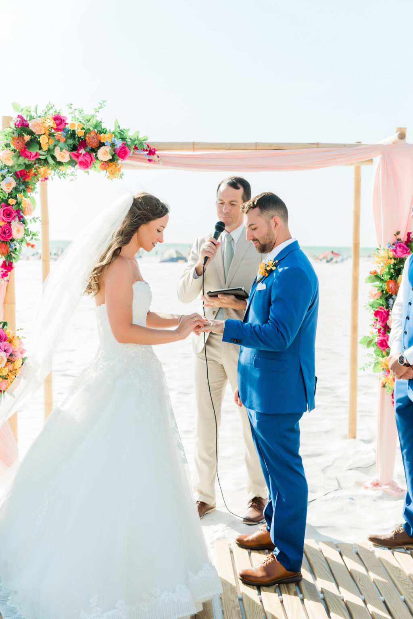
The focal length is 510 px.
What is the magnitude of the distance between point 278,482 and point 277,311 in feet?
2.96

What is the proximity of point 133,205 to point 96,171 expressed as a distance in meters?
0.83

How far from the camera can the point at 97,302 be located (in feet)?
8.85

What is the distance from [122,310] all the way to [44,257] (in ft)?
6.58

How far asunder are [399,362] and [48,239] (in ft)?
9.83

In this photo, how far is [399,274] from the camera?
12.6ft

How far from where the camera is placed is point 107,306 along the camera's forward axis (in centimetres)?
255

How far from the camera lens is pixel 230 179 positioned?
3467mm

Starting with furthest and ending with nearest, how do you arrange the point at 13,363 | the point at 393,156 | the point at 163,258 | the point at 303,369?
1. the point at 163,258
2. the point at 393,156
3. the point at 13,363
4. the point at 303,369

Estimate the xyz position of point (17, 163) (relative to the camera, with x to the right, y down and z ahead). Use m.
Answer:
(-1.20, -0.92, 3.22)

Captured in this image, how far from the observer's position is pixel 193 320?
9.16 ft

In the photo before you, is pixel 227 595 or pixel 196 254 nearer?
pixel 227 595

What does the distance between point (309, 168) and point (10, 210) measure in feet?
7.50

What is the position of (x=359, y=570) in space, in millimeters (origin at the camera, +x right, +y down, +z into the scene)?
(862, 1472, 2865)

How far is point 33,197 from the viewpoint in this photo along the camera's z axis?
3414 millimetres

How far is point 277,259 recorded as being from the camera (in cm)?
263

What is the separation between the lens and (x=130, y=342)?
2.59 m

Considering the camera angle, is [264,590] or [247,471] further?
[247,471]

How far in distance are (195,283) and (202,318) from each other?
68 cm

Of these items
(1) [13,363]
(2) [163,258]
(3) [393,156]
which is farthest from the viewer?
(2) [163,258]

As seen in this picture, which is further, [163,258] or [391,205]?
[163,258]

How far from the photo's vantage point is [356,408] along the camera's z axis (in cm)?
483

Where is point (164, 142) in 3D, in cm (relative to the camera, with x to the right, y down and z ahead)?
(-32, -130, 395)
